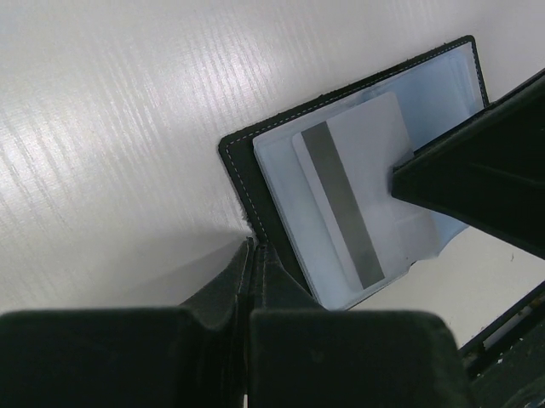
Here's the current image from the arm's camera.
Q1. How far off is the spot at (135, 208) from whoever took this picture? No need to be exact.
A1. 13 centimeters.

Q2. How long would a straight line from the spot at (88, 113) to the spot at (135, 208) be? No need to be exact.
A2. 4 centimeters.

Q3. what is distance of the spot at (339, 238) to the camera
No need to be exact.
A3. 16 centimeters.

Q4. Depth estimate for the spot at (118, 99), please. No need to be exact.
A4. 12 centimeters.

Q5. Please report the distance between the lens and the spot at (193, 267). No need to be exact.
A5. 14 centimeters.

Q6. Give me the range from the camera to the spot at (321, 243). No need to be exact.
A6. 16 centimeters.

